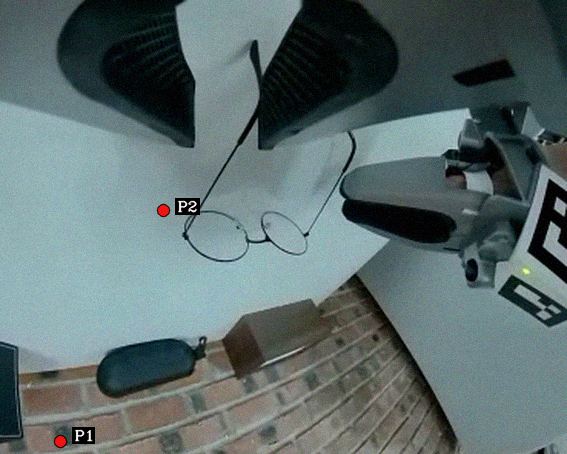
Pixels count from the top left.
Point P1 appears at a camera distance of 6.2in.
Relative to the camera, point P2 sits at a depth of 6.7in.
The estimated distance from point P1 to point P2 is 16.3in.
